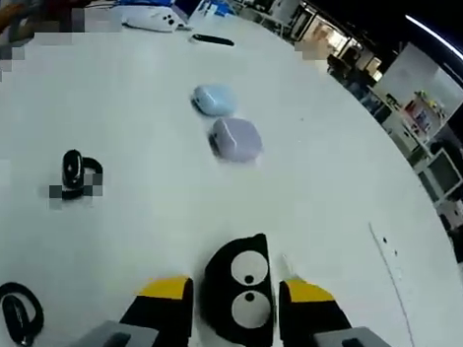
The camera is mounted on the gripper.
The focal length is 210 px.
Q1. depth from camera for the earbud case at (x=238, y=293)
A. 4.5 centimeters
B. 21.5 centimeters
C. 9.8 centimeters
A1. C. 9.8 centimeters

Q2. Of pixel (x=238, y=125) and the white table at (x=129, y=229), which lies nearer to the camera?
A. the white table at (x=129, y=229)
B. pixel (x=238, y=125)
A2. A. the white table at (x=129, y=229)

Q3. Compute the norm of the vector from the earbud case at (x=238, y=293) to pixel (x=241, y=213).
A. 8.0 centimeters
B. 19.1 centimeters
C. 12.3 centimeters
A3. A. 8.0 centimeters

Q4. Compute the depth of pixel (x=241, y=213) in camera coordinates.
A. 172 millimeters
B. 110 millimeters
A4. A. 172 millimeters

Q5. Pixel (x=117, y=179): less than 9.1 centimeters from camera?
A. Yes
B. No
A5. B. No

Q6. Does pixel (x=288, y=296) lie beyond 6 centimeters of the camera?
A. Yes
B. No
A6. A. Yes

